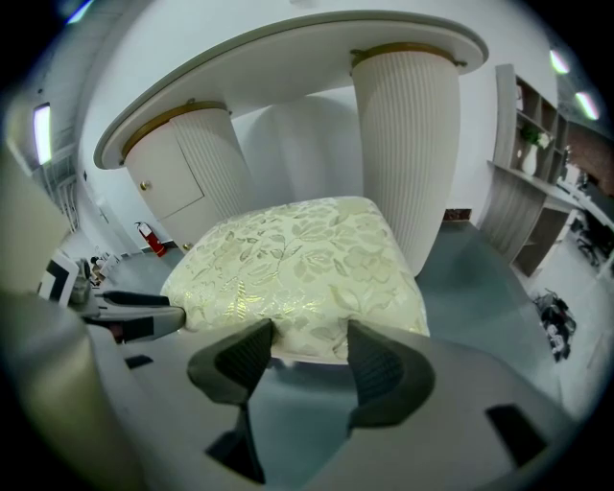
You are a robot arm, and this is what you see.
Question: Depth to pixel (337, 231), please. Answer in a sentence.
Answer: Seen from the camera, pixel (337, 231) lies at a depth of 15.2 cm.

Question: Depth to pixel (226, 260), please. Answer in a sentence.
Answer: Seen from the camera, pixel (226, 260) lies at a depth of 15.3 cm.

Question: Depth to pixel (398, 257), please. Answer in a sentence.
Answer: Seen from the camera, pixel (398, 257) lies at a depth of 12.9 cm.

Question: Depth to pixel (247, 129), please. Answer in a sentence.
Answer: Seen from the camera, pixel (247, 129) lies at a depth of 62.7 cm.

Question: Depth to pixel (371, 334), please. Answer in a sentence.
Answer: Seen from the camera, pixel (371, 334) lies at a depth of 7.9 cm.

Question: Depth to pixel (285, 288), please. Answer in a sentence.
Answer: Seen from the camera, pixel (285, 288) lies at a depth of 12.3 cm.

